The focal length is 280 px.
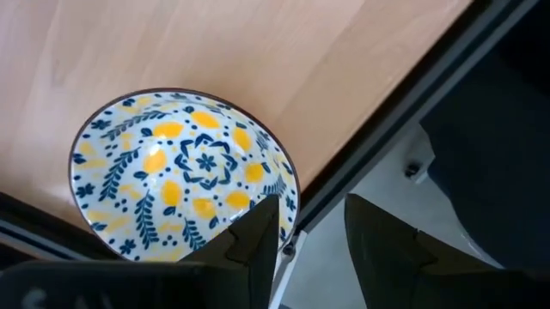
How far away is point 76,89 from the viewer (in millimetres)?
199

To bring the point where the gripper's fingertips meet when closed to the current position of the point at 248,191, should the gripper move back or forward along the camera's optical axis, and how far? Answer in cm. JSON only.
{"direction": "forward", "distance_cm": 8.1}

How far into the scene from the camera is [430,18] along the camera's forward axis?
18.5 centimetres

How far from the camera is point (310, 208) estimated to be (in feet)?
0.83

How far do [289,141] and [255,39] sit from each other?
0.08m

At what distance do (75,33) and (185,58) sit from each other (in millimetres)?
73

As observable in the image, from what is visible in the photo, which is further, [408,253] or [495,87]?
[495,87]

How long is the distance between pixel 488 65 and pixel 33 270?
268 mm

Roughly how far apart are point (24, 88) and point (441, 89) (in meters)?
0.30

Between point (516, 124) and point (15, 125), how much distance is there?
39.2 cm

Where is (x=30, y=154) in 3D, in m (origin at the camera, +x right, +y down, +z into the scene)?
(-0.197, -0.002, 0.219)

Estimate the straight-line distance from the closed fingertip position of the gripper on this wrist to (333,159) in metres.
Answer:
0.13

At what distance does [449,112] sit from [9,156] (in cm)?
35.6

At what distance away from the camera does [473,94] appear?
219mm

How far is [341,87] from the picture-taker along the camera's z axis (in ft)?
0.67

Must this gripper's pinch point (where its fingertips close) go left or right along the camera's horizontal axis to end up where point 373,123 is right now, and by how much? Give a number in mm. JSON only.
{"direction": "right", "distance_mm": 64}

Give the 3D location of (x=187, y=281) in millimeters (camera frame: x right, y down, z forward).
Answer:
(-12, 16, 36)

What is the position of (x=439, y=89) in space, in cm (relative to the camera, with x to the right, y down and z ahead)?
(12.0, -5.0, 20.4)

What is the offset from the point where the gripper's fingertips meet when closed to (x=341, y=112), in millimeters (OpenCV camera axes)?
(39, -54, 104)

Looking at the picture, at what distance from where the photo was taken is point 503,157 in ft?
0.79

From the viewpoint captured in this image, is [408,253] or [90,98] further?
[90,98]

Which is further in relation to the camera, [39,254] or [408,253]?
[39,254]

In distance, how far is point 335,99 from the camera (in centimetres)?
20.9

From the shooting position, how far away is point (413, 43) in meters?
0.19

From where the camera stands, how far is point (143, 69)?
0.20m
